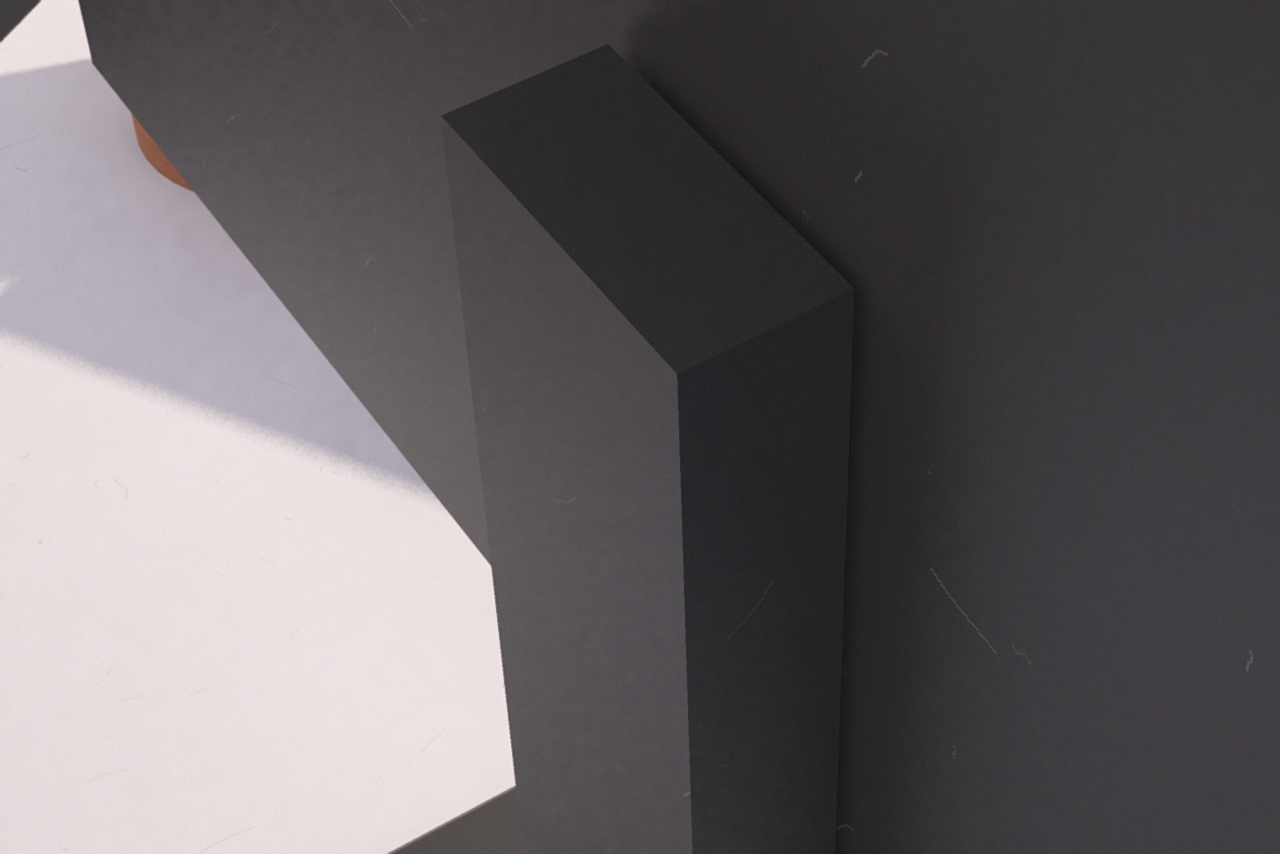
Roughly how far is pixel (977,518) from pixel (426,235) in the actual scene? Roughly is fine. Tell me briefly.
About 16 centimeters apart.
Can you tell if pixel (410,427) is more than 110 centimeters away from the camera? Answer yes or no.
No.
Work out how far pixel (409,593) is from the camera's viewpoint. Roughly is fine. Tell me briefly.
Estimated at 66 centimeters.
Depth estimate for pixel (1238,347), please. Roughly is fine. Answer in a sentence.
That's 26 centimeters.
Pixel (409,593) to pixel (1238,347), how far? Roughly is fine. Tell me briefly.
~41 centimeters
